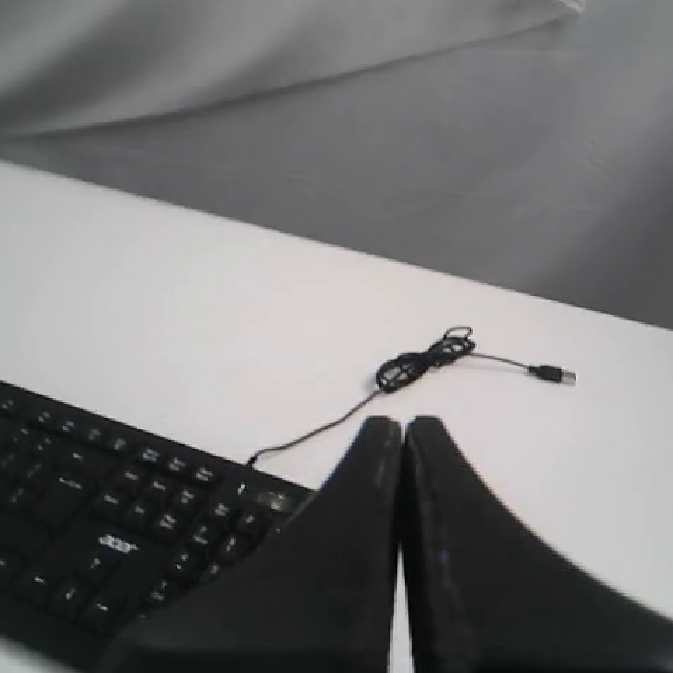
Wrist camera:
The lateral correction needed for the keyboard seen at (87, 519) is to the left.
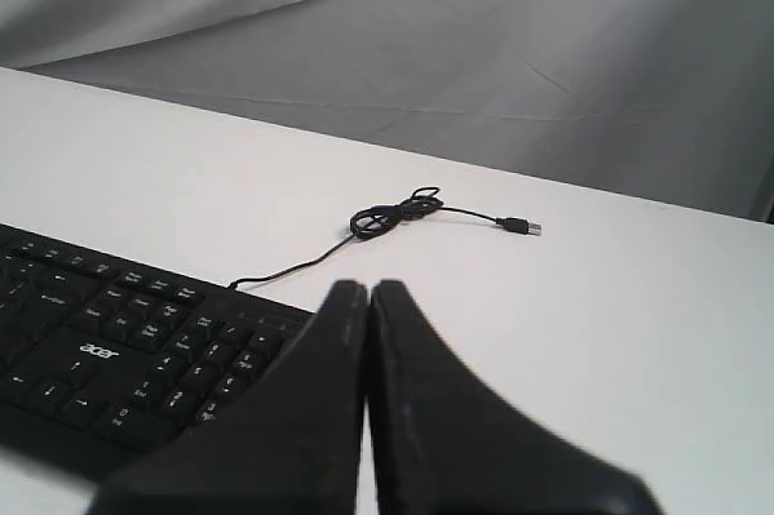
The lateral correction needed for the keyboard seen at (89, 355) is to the left.
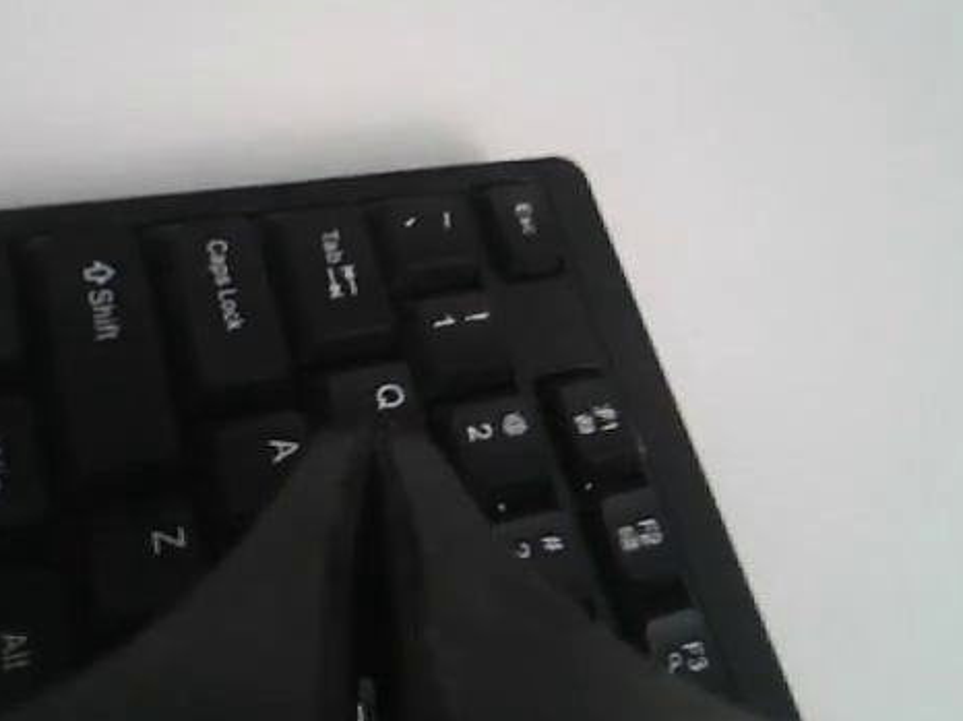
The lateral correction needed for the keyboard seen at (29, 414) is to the left.
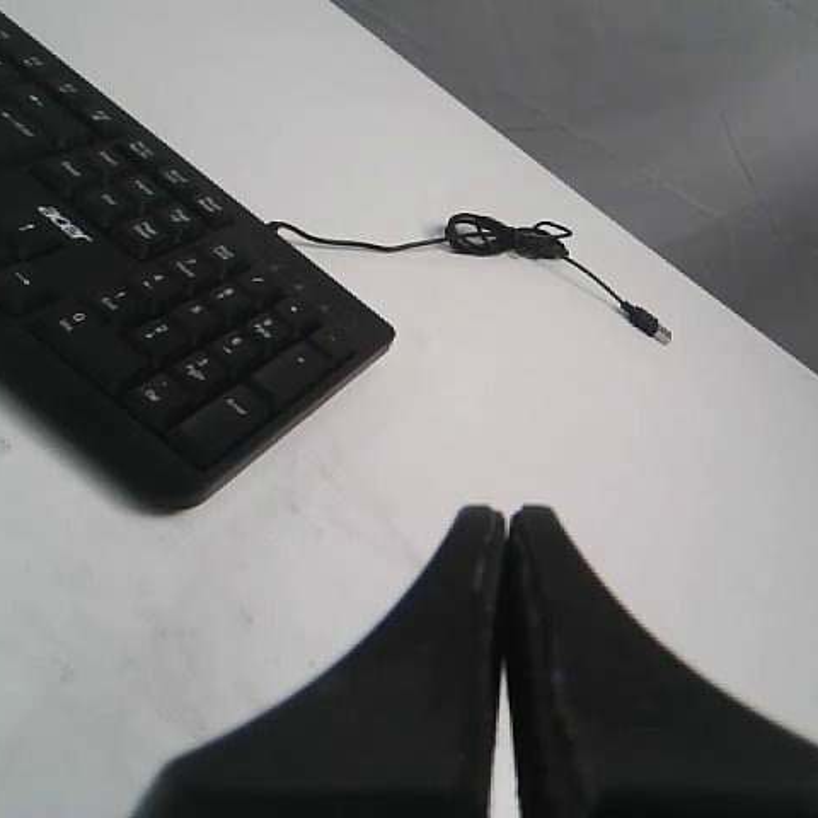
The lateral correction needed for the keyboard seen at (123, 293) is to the left.
